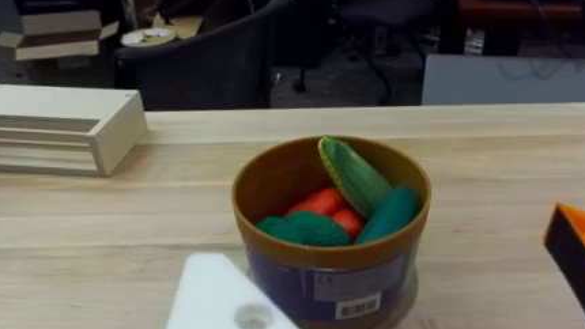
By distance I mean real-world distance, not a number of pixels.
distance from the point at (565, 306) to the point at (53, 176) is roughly 51.7cm
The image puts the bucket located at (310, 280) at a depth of 30.9cm.
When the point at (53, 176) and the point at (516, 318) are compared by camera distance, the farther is the point at (53, 176).
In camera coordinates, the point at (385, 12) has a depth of 258.5cm.
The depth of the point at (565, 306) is 36.4cm.
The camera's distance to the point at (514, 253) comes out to 41.7cm.
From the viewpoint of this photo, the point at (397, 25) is 246.2cm away.
